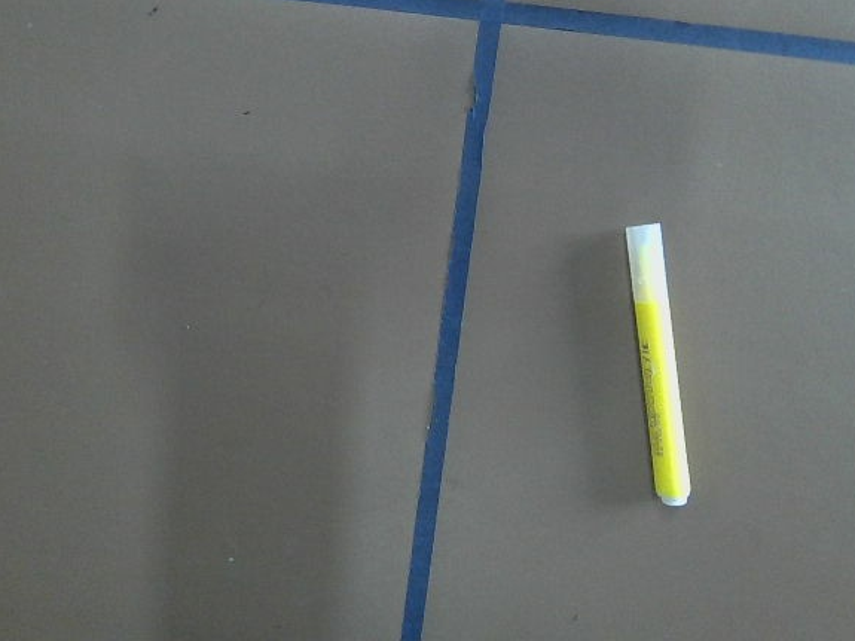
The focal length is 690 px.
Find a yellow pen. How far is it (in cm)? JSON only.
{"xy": [644, 240], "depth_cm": 32.1}
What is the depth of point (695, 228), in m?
0.326
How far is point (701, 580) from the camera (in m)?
0.335
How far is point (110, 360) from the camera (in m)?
0.336
